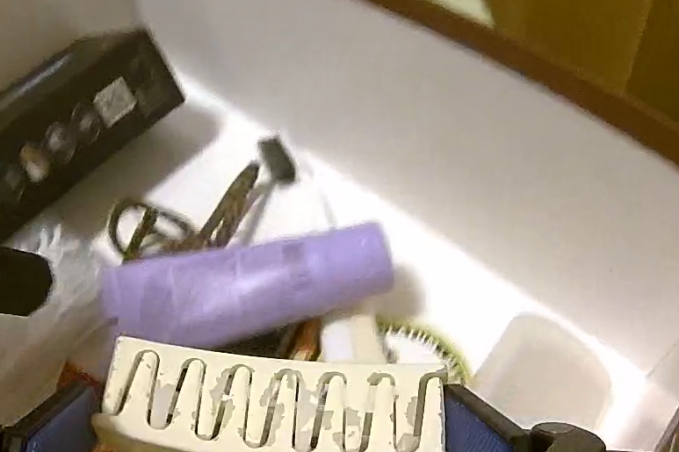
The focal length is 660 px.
A pointer held at the dark package seen at (108, 87) should indicate the purple tube seen at (215, 297). Which way in the image does it aim horizontally, right or left?
Right.
With the camera turned upside down around its lens axis, which side of the dark package seen at (108, 87) would the purple tube seen at (215, 297) be on, left or right?
Left.
